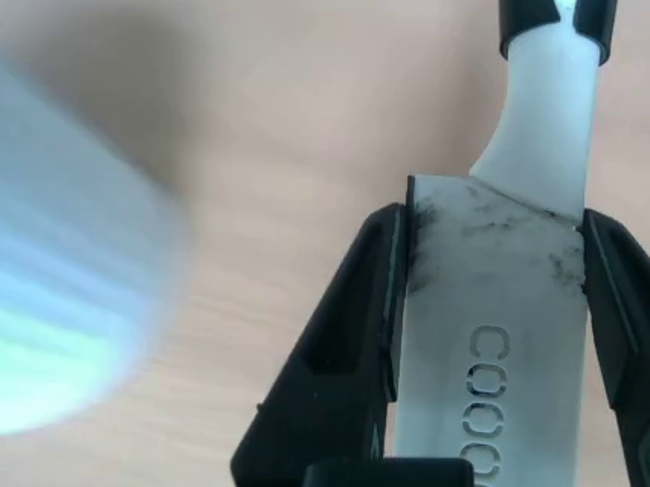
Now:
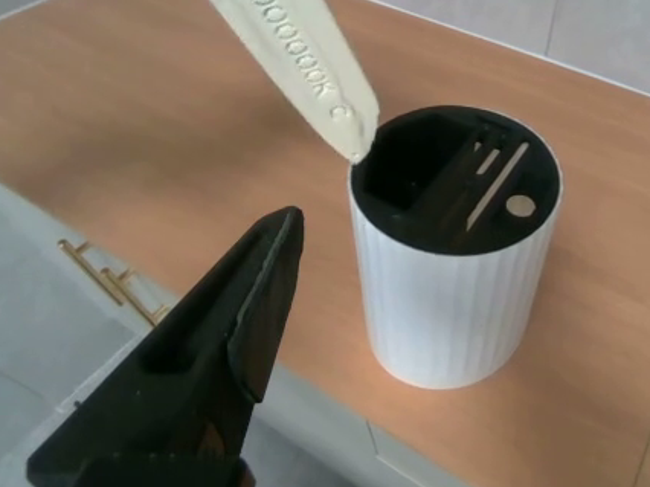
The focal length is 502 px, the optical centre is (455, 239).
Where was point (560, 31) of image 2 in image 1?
out of view
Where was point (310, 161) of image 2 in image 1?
out of view
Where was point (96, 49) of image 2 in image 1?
out of view
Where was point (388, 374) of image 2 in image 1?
out of view
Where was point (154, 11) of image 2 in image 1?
out of view
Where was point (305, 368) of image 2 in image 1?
out of view
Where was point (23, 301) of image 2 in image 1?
out of view
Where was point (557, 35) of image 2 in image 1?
out of view
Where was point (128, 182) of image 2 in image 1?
out of view
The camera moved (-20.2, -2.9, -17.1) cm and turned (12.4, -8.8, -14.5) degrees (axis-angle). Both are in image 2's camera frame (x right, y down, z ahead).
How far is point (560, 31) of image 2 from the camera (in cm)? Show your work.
Match in image 1: out of view, so can't triangulate
Depth by eye ≈ 73.3 cm
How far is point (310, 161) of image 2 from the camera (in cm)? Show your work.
Match in image 1: out of view, so can't triangulate
Depth by eye ≈ 66.7 cm
